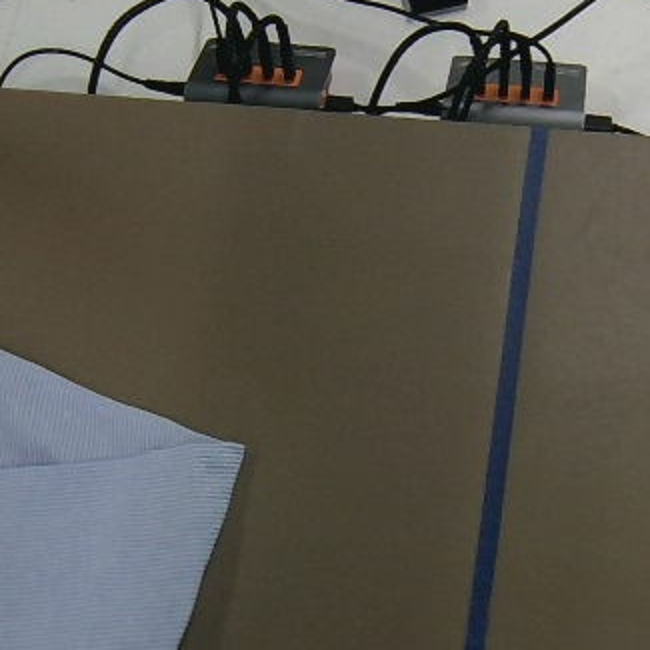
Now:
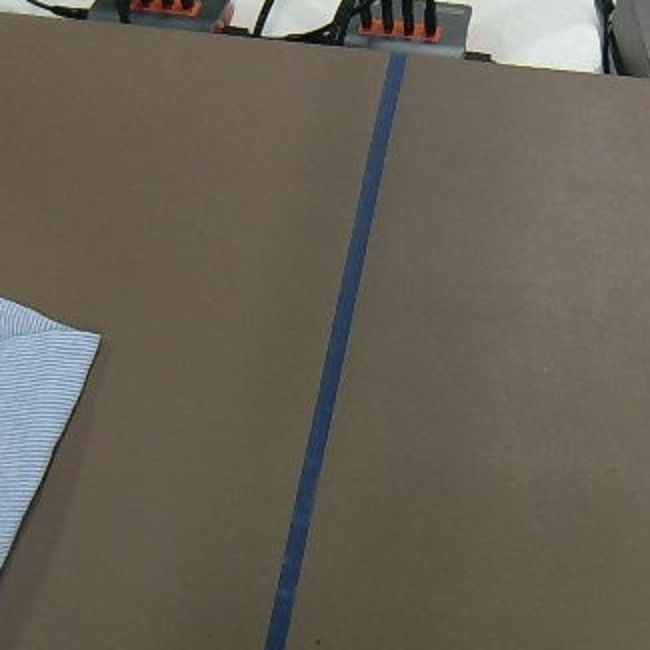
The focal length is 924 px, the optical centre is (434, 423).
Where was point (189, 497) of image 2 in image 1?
[352, 620]
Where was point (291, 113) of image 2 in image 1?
[428, 196]
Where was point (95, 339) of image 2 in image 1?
[239, 450]
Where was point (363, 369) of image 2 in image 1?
[528, 473]
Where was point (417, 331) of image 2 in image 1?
[583, 429]
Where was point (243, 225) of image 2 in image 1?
[386, 319]
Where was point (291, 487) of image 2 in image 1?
[462, 606]
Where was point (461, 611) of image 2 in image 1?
out of view
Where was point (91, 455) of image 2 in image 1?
[242, 577]
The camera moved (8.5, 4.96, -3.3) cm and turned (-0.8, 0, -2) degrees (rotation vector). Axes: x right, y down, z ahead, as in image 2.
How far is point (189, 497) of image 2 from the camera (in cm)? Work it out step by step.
Match in image 1: (352, 620)
Lens distortion: small
Corrected for the turn = (352, 620) rotated by (0.8, 0, 2) degrees = (346, 604)
Shift in x = 346 - 189 = 157 px
Pixels from centre = 346 - 434 = -88 px
Depth = (focal length · move right - pixels from centre · move ahead) / shift = (924 · 8.5 - (-88) · (-3.3)) / 157 = (7854 - 290.4) / 157 = 7563.6 / 157 = 48.2 cm
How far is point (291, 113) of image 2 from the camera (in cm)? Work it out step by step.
Match in image 1: (428, 196)
Lens distortion: small
Corrected for the turn = (428, 196) rotated by (0.8, 0, 2) degrees = (436, 182)
Shift in x = 436 - 291 = 145 px
Pixels from centre = 436 - 434 = 2 px
Depth = (focal length · move right - pixels from centre · move ahead) / shift = (924 · 8.5 - 2 · (-3.3)) / 145 = (7854 - (-6.6)) / 145 = 7860.6 / 145 = 54.2 cm
